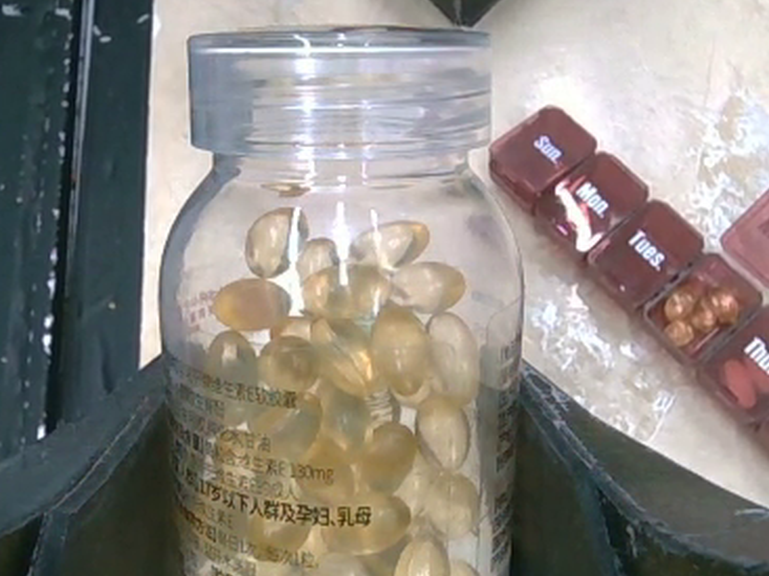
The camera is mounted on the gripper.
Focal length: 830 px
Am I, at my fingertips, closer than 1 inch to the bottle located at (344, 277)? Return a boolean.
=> False
